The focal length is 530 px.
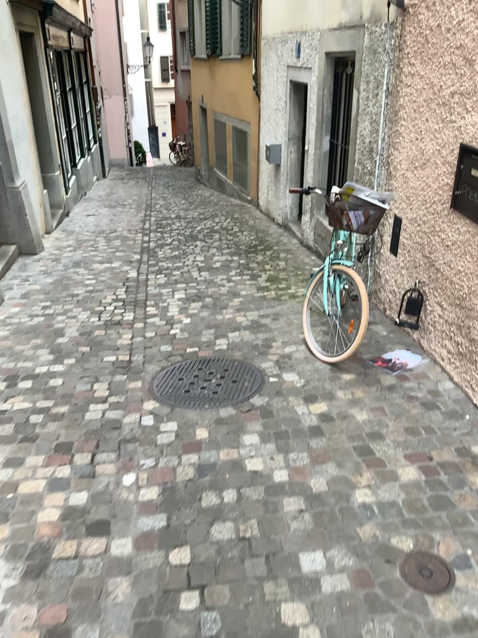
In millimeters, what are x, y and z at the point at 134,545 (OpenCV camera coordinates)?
(-400, 902, 2059)

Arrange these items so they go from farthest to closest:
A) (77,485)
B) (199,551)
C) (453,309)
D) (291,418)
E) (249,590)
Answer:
(453,309) → (291,418) → (77,485) → (199,551) → (249,590)

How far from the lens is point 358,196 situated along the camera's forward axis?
3.32 metres

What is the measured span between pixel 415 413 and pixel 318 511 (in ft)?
3.01

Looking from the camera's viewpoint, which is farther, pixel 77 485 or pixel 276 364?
pixel 276 364

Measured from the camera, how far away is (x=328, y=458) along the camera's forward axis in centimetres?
250

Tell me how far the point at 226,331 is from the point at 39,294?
1946 mm

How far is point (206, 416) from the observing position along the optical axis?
294 centimetres

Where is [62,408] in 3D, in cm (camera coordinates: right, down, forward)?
(-100, 55, 303)

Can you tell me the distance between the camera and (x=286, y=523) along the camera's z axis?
2129mm

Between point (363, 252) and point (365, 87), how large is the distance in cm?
134

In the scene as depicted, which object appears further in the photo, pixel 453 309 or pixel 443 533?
pixel 453 309

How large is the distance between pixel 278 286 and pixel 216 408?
2066 mm

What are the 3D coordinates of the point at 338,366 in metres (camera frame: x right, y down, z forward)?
(0.64, 0.35, 3.39)

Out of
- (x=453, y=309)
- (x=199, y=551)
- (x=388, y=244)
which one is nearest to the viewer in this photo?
(x=199, y=551)

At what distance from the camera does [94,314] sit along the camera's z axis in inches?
175

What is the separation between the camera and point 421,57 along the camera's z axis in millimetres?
3367

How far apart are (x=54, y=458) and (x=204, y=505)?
2.66 ft

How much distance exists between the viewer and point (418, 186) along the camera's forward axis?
347 cm

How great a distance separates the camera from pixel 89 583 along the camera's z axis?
6.21ft

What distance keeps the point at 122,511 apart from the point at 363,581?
1.01m

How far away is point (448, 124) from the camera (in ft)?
9.92

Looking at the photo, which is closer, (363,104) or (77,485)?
(77,485)
